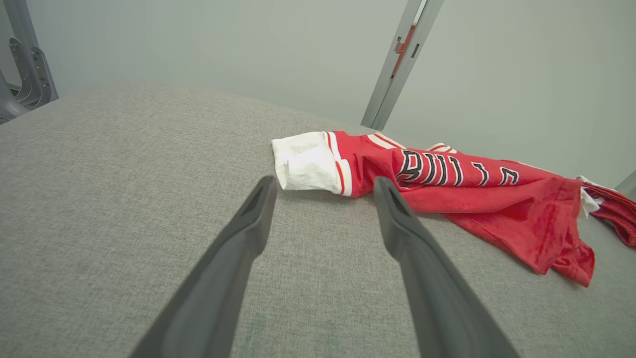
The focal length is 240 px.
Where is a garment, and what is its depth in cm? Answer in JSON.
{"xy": [509, 200], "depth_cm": 25.3}
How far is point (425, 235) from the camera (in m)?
0.07
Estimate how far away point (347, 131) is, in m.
0.40
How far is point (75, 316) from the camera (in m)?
0.13
